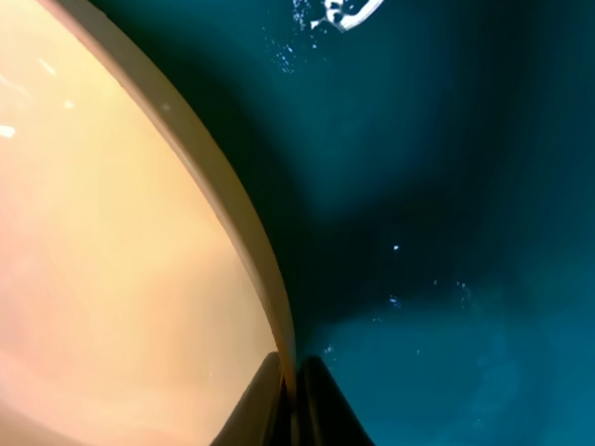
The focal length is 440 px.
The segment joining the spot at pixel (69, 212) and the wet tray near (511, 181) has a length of 3.8 inches.
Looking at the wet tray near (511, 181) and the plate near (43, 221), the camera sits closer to the wet tray.
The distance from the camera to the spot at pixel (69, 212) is 4.0 inches.
